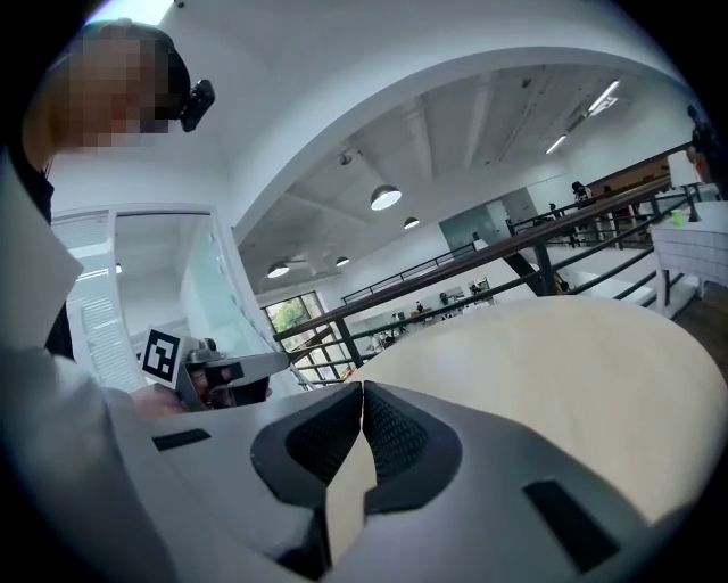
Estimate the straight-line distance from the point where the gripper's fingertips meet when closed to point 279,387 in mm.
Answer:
1605

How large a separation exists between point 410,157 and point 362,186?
56.83 inches

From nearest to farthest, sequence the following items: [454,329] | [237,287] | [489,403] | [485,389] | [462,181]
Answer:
[489,403] < [485,389] < [454,329] < [237,287] < [462,181]

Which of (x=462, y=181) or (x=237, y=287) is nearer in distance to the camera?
(x=237, y=287)

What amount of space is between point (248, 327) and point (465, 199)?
6.795 metres

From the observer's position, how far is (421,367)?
1.699 ft

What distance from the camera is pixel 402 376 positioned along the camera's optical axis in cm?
51.6

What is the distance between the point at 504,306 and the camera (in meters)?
0.618

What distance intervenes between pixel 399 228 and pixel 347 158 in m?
4.168

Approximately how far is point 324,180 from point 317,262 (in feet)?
6.960

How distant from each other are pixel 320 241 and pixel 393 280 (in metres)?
3.069

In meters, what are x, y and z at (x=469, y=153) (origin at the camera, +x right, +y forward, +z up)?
(3.068, 3.736, 4.121)

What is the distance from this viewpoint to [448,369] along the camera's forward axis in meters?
0.443

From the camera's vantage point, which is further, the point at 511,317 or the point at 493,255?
the point at 493,255

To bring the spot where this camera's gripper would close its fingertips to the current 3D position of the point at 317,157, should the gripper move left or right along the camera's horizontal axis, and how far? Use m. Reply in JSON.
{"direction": "left", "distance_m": 0.351}

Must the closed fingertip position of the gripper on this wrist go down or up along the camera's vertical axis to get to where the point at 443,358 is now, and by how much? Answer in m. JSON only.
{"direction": "down", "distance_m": 0.155}

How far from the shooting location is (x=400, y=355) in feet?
2.148

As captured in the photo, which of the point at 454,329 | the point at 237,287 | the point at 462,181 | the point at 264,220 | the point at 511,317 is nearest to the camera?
the point at 511,317

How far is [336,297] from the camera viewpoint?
279.45 inches

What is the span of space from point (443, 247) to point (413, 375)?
625.6 cm

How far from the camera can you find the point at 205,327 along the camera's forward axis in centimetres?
105.0

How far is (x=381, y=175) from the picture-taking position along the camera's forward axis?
402.8 centimetres

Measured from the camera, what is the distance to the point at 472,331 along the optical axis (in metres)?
0.568

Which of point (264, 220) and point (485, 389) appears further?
point (264, 220)

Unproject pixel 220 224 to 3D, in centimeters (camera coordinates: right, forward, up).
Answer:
(-135.9, 127.4, 64.8)

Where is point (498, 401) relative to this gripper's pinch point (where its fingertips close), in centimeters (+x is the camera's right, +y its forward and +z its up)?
(27.3, 14.9, -16.0)

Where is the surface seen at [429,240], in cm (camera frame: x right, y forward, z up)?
(236.9, 590.9, 193.1)
